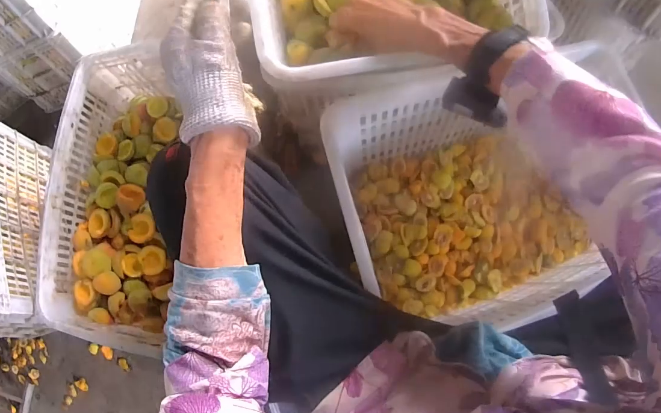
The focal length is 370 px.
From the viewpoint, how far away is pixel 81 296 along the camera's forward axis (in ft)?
1.740

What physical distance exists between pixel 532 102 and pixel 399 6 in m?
0.180

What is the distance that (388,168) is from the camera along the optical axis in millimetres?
694

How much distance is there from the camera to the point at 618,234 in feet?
0.632

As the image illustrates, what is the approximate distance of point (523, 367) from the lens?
306 millimetres

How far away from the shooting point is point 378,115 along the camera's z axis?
20.29 inches

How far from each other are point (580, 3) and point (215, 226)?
0.680m

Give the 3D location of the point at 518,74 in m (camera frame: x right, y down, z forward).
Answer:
(0.158, -0.104, 0.267)

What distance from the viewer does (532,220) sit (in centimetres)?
65.1

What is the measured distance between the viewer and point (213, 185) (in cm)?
25.3

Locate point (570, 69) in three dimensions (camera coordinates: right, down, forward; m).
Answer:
(0.200, -0.103, 0.243)

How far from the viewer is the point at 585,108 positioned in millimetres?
223

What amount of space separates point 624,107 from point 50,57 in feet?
3.393

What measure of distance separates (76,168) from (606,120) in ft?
2.488

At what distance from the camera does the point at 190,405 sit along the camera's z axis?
0.786 feet

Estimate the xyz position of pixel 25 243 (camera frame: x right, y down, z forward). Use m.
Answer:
(-0.672, 0.119, 0.617)

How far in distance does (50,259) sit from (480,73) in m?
0.692
